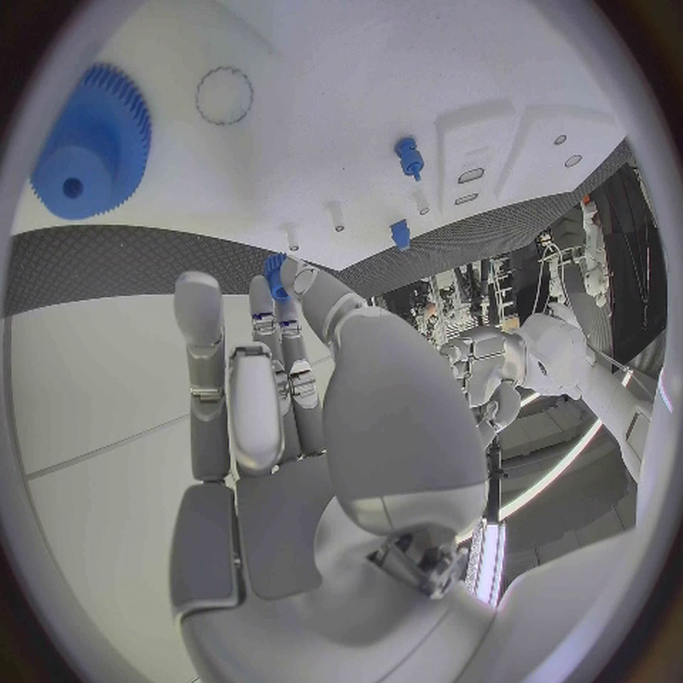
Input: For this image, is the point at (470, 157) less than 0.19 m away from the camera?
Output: yes
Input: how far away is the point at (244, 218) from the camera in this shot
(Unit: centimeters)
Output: Around 12.4 cm.
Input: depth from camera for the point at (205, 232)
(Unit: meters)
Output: The point at (205, 232) sits about 0.120 m away.
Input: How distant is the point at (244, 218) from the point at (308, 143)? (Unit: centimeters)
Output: Roughly 6.9 cm.
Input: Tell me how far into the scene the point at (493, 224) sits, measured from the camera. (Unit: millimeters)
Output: Approximately 236 mm.
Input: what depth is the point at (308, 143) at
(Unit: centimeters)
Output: Somewhere near 8.2 cm.
